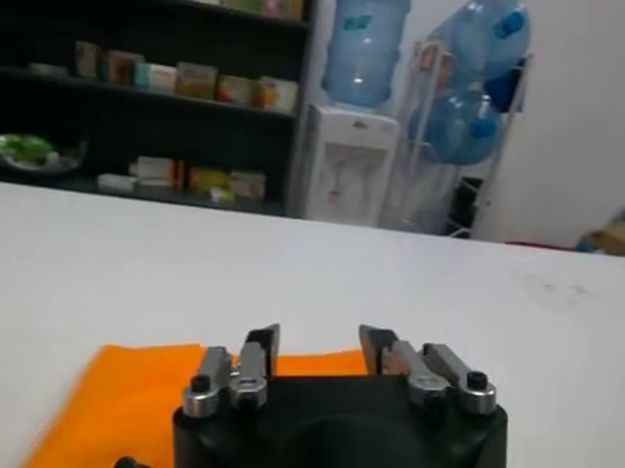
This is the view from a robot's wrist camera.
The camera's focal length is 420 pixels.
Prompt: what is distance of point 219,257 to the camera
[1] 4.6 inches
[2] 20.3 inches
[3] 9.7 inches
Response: [2]

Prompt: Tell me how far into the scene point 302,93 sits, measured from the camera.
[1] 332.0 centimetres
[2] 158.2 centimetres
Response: [2]

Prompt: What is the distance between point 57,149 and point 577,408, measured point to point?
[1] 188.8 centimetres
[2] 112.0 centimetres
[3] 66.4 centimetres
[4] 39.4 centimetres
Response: [1]

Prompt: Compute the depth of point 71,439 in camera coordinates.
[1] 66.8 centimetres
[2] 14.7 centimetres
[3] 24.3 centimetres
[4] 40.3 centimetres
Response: [3]

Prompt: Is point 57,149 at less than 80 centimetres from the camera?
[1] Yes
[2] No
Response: [2]

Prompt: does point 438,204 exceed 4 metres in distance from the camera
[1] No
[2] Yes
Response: [1]

